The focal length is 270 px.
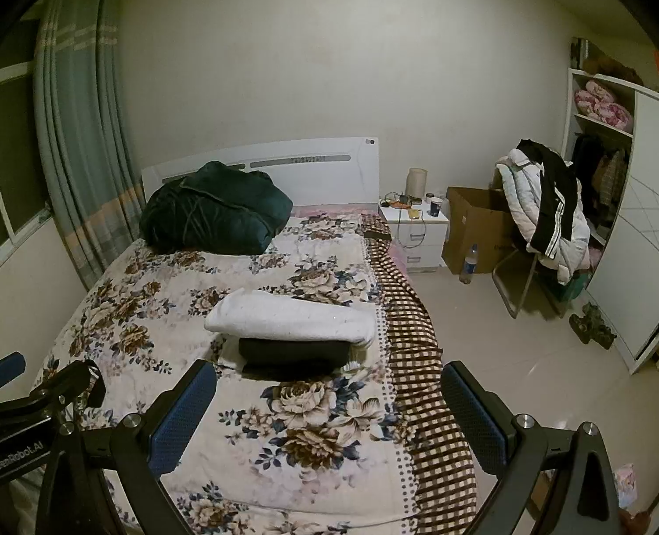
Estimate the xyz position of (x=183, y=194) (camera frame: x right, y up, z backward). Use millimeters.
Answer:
(-843, 438, -1363)

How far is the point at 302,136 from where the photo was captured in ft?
5.525

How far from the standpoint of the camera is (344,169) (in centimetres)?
178.4

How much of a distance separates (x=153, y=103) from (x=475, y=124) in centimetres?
241.7

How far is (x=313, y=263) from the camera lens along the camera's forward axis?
1.281m

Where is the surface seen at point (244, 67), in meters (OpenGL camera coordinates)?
(-0.568, 1.370, -1.383)

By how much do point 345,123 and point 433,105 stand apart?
667 mm

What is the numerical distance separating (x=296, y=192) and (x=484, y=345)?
5.288 feet

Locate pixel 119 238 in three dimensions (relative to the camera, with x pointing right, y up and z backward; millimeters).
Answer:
(-1562, 248, -1552)

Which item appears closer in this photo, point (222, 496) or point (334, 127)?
point (222, 496)

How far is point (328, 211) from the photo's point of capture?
1781mm

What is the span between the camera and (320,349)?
0.702m

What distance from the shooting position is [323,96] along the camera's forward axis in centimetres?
154.2

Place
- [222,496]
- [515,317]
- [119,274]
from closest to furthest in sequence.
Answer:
1. [222,496]
2. [119,274]
3. [515,317]

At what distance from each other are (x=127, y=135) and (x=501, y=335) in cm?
308.4

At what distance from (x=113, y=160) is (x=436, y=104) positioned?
2.364 meters

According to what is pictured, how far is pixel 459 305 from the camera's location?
1692mm

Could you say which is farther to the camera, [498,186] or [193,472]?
[498,186]

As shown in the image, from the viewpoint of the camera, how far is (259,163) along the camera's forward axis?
1.731m

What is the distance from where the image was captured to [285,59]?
1.384 m

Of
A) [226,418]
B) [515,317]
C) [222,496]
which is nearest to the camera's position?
[222,496]

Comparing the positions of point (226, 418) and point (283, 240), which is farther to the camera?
point (283, 240)

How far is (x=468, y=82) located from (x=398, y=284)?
5.460 ft
